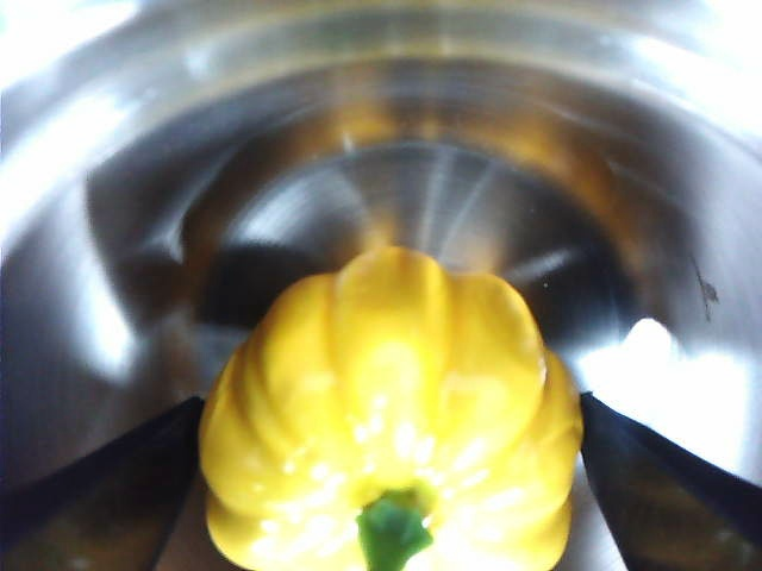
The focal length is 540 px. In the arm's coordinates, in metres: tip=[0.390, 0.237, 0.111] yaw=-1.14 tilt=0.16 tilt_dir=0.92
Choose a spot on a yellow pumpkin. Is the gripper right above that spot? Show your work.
Yellow pumpkin: at (393, 358)
Going straight down, the gripper lands at: (394, 412)
Error right in the image ≈ 0.001 m
Error up in the image ≈ 0.025 m
Image right, in the arm's axes = (cos(yaw), sin(yaw)) = (cos(-1.14), sin(-1.14)) = (0.418, -0.909)
Image up, in the arm's axes = (-sin(yaw), cos(yaw)) = (0.909, 0.418)
Move = error right × image right + error up × image up = 0.001 × (0.418, -0.909) + 0.025 × (0.909, 0.418) = (0.023, 0.010) m
Goal = tip + move = (0.390, 0.237) + (0.023, 0.010) = (0.413, 0.247) m
Length of the move = √(0.023² + 0.010²) = 0.025 m
Lined up (within 0.02 m)? 0.025 ≥ 0.02, so no
